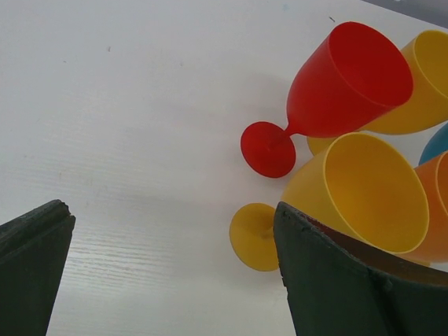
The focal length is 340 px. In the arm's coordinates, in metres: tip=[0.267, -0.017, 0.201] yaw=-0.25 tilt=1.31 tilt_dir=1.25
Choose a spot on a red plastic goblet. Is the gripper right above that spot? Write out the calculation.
Red plastic goblet: at (332, 91)
Going straight down, the gripper lands at: (124, 265)
Gap right in the picture ≈ 0.137 m
Gap up in the picture ≈ 0.118 m
Picture right, in the arm's axes = (cos(yaw), sin(yaw)) = (cos(-0.25), sin(-0.25)) = (0.969, -0.247)
Picture up, in the arm's axes = (-sin(yaw), cos(yaw)) = (0.247, 0.969)
Move = gap right × picture right + gap up × picture up = 0.137 × (0.969, -0.247) + 0.118 × (0.247, 0.969) = (0.162, 0.081) m
Target = tip + move = (0.267, -0.017) + (0.162, 0.081) = (0.429, 0.064) m
Distance to move = √(0.162² + 0.081²) = 0.181 m
Lined up (within 0.02 m)? 0.181 ≥ 0.02, so no
